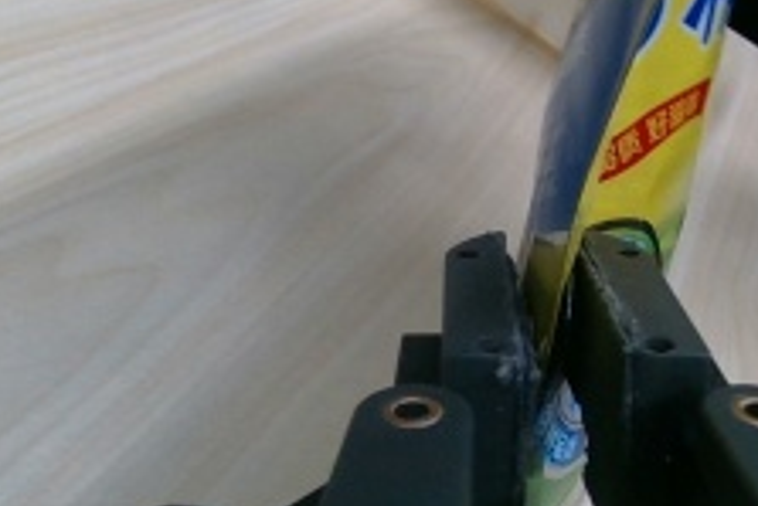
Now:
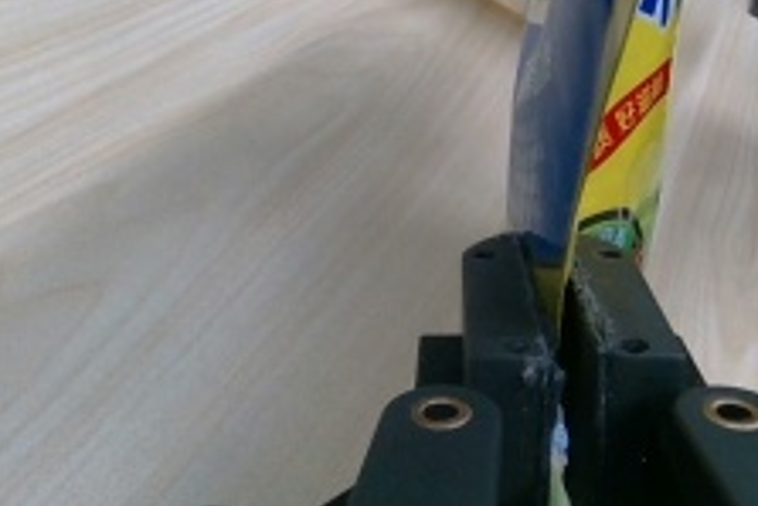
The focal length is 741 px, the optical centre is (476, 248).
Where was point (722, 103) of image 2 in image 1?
[744, 157]
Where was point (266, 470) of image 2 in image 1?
[311, 472]
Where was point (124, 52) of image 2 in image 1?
[184, 43]
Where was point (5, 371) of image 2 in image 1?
[60, 347]
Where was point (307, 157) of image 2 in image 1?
[356, 166]
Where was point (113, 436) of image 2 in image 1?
[164, 423]
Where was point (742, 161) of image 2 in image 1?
out of view
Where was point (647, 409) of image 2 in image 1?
on the gripper
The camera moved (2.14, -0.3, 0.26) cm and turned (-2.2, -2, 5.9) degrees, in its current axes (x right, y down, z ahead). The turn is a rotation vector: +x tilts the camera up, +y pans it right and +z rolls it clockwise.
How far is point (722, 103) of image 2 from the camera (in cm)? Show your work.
In image 1: (744, 157)
Lens distortion: small
With the camera's turn undone = (744, 157) rotated by (2.2, 2, -5.9) degrees = (763, 98)
Disparity in x = 763 - 722 = 41 px
Pixels from centre = 763 - 476 = 287 px
Depth = (focal length · move right - pixels from centre · move ahead) / disparity = (741 · 2.14 - 287 · 0.26) / 41 = (1585.74 - 74.62) / 41 = 1511.12 / 41 = 36.9 cm
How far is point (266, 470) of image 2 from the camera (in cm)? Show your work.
In image 1: (311, 472)
Lens distortion: small
With the camera's turn undone = (311, 472) rotated by (2.2, 2, -5.9) degrees = (362, 454)
Disparity in x = 362 - 266 = 96 px
Pixels from centre = 362 - 476 = -114 px
Depth = (focal length · move right - pixels from centre · move ahead) / disparity = (741 · 2.14 - (-114) · 0.26) / 96 = (1585.74 - (-29.64)) / 96 = 1615.38 / 96 = 16.8 cm
